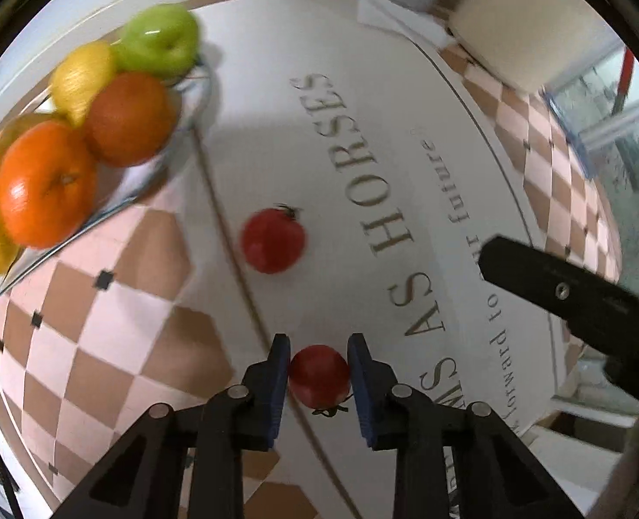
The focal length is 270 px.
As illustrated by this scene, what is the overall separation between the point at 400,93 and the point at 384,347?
0.622 feet

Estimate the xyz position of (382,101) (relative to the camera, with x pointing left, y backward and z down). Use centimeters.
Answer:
(-4.8, -17.1, -12.0)

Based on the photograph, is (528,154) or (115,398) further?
(528,154)

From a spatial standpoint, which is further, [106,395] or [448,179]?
[448,179]

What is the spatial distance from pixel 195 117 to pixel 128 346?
13.6cm

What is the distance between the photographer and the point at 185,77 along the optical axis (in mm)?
128

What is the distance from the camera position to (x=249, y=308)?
0.135m

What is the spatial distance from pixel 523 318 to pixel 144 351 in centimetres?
27.2

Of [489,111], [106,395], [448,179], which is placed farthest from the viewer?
[489,111]

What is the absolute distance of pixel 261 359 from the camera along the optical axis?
0.434ft

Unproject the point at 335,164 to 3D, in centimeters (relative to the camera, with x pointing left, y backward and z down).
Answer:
(-1.0, -15.5, -5.8)

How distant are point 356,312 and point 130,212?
5.83 inches

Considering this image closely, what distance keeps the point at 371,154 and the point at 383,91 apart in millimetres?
66

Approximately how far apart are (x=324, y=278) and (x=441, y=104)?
18.1 cm

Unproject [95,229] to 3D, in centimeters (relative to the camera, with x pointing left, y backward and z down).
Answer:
(14.2, -12.4, -2.1)

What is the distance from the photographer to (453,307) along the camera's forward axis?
0.510 ft

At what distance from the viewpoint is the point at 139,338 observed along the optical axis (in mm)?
121

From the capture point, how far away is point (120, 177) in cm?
12.1

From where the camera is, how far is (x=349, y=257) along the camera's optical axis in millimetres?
148

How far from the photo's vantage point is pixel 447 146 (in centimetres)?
17.5

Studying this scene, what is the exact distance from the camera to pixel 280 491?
119mm

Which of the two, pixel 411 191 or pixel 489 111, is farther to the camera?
pixel 489 111

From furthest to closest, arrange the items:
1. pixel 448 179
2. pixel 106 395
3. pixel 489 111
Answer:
pixel 489 111, pixel 448 179, pixel 106 395
